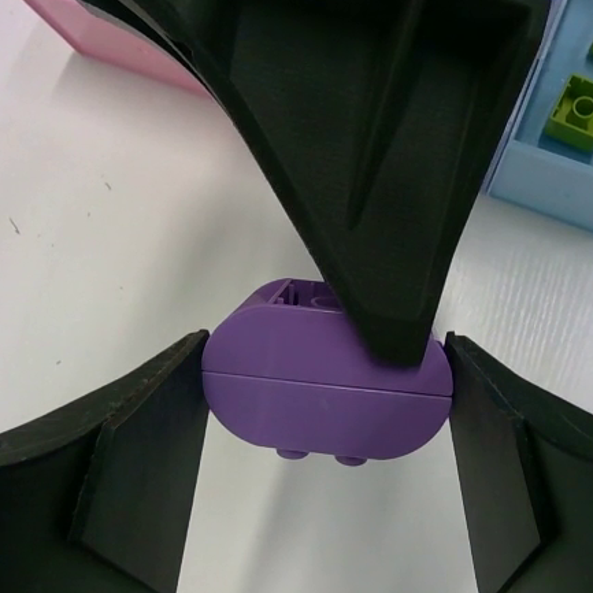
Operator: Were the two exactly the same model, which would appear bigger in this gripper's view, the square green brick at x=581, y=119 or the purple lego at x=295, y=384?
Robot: The purple lego
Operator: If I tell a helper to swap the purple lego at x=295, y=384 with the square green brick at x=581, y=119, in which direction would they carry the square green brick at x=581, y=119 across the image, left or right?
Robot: Left
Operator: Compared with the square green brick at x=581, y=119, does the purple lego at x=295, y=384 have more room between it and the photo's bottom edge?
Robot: No
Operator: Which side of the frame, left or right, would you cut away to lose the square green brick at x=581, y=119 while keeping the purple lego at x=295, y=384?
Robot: Right
